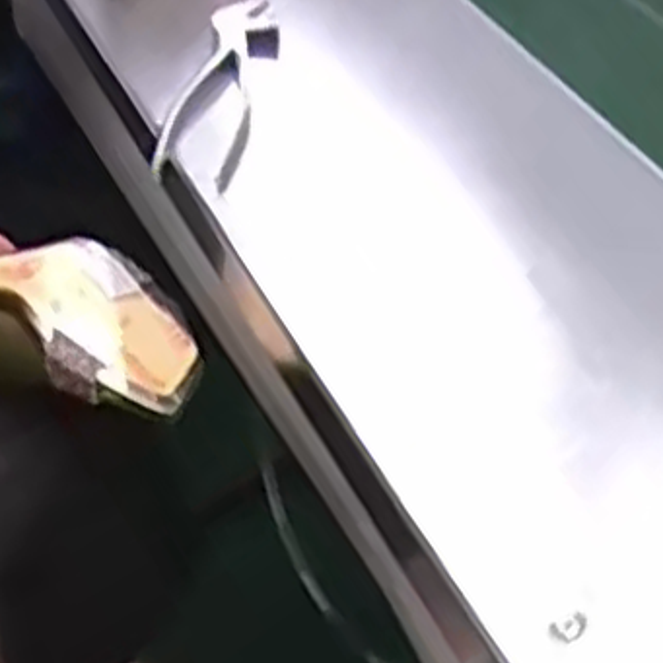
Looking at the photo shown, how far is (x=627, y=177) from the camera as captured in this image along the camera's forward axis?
69.7 cm

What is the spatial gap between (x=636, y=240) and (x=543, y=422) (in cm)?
11.2

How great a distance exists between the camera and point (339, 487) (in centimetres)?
93.7

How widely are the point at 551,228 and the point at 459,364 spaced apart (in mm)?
94

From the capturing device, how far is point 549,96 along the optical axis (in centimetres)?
73.4

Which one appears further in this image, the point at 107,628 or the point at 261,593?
the point at 261,593

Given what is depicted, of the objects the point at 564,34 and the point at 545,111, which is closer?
the point at 545,111

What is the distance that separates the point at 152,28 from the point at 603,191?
1.132 feet

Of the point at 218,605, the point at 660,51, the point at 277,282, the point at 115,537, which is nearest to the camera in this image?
the point at 277,282

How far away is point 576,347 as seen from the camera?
0.706 meters

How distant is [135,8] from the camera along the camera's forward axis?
2.815 feet

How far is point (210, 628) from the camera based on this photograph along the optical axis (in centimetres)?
125.7

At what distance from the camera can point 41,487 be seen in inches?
31.30

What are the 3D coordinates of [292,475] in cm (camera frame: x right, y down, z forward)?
(-3.5, 13.3, 119.7)

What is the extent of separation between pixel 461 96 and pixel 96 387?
27.3 centimetres

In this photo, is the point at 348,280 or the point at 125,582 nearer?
the point at 348,280

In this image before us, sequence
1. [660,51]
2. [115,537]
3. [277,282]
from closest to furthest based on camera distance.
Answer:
1. [277,282]
2. [115,537]
3. [660,51]

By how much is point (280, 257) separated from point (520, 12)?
1.280 feet

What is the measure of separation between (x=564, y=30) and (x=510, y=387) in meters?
0.400

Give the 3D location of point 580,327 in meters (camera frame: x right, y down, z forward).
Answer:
(0.138, -0.002, 0.707)

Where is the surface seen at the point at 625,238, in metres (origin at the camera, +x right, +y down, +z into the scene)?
(0.161, -0.051, 0.697)

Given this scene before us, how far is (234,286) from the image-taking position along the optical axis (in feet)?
2.494

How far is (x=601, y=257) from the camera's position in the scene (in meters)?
0.705
